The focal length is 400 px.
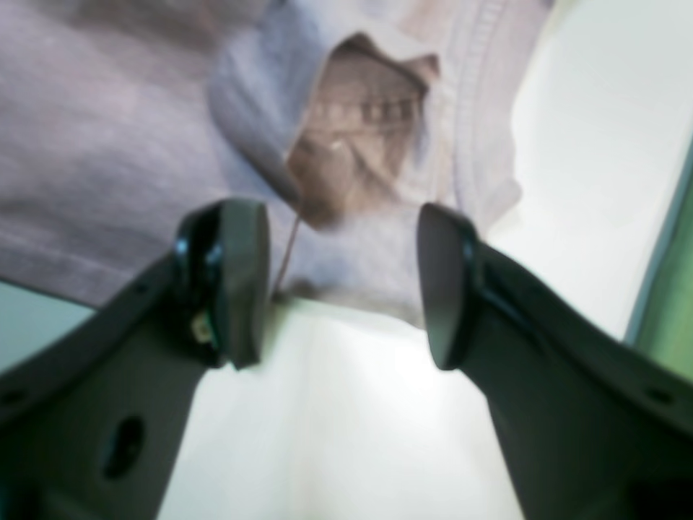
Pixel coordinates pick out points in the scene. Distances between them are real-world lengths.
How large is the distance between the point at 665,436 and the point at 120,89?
0.167 m

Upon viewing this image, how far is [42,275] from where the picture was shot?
0.132 m

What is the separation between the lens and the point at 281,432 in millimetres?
154

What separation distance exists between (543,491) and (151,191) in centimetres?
13.9

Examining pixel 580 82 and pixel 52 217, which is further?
pixel 580 82

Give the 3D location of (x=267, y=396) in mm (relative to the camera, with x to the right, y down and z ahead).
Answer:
(-31, 53, 152)

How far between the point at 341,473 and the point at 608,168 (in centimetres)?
18.2

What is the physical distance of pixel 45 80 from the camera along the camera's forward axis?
12.8cm

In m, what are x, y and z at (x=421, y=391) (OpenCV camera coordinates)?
(0.032, 0.055, 0.167)

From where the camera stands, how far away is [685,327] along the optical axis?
0.658ft

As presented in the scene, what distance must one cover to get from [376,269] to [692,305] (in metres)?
0.173

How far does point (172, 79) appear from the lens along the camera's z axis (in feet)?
0.455

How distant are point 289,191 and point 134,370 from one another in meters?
0.088

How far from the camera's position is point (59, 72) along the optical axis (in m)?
0.130

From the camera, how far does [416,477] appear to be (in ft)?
0.550

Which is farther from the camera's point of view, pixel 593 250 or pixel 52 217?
pixel 593 250

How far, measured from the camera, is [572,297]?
184mm

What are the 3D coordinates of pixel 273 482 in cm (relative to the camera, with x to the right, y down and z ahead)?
(-2.8, 8.6, 15.3)

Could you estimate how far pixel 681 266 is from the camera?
19.9 cm

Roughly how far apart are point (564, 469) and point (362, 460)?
111 millimetres
